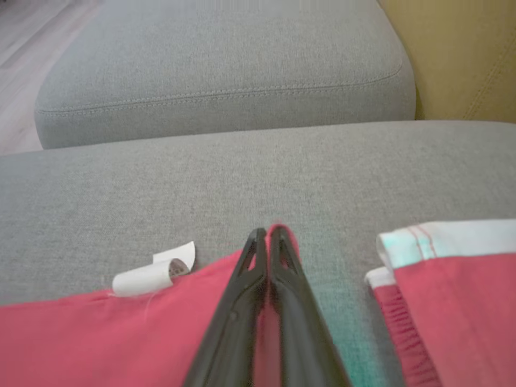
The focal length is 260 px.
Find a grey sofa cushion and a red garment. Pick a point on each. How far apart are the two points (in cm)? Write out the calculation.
Grey sofa cushion: pixel (174, 67), depth ~ 32.9 cm
Red garment: pixel (95, 339), depth ~ 12.1 cm
Difference across the image ~ 24.5 cm
Depth difference = 32.9 - 12.1 = 20.8 cm
Total distance = sqrt(difference across the image**2 + depth difference**2) = sqrt(24.5**2 + 20.8**2) = 32.1 cm
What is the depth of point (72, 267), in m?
0.152
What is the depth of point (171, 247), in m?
0.155
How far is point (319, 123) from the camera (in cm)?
32.9
